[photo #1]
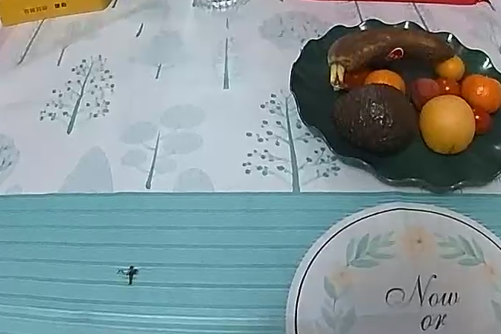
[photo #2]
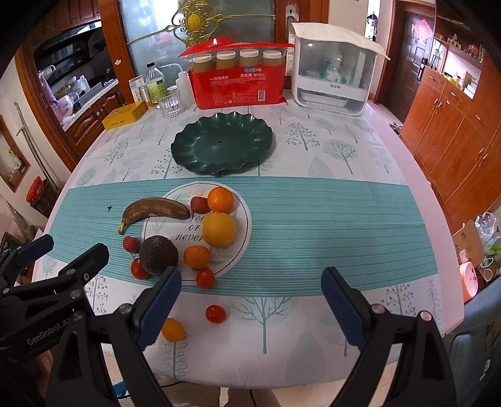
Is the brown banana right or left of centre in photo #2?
left
